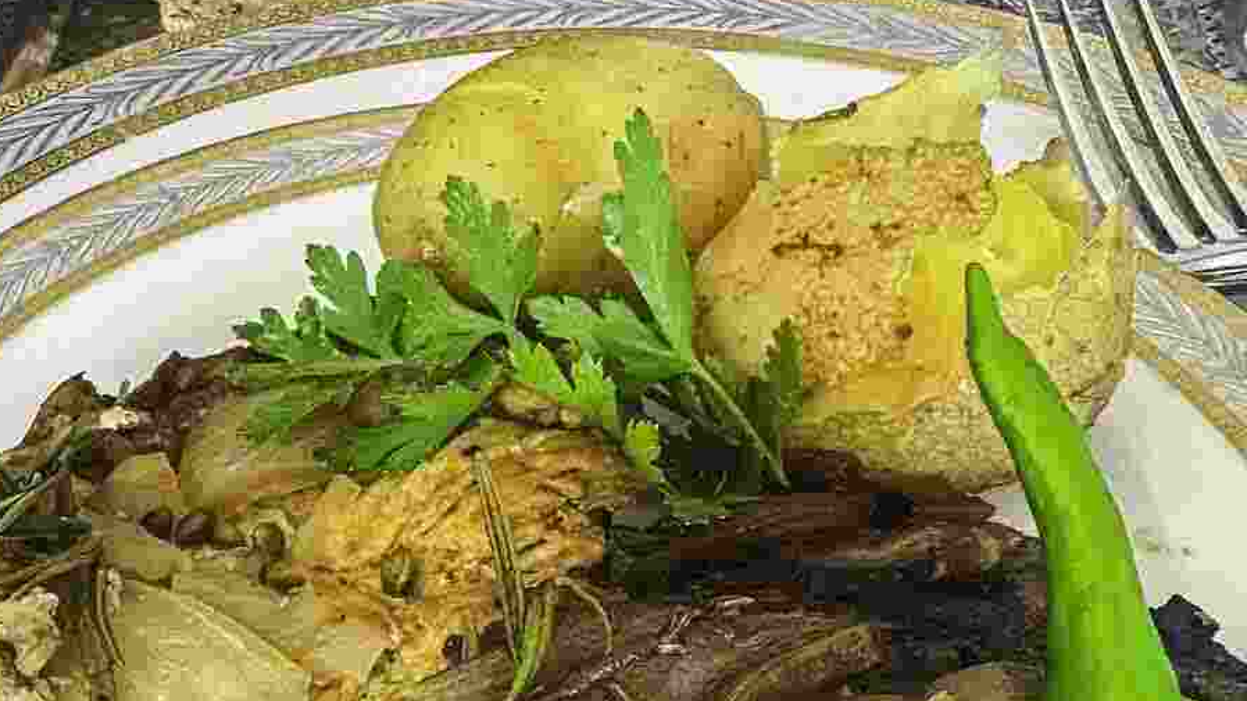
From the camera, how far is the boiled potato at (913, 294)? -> Roughly 438 millimetres.
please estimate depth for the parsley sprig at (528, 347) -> Roughly 436 millimetres.
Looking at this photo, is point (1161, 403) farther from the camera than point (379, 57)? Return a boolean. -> False
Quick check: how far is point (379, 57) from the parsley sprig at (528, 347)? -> Roughly 126 millimetres.
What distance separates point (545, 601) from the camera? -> Roughly 396 millimetres.
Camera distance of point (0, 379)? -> Roughly 476 millimetres.
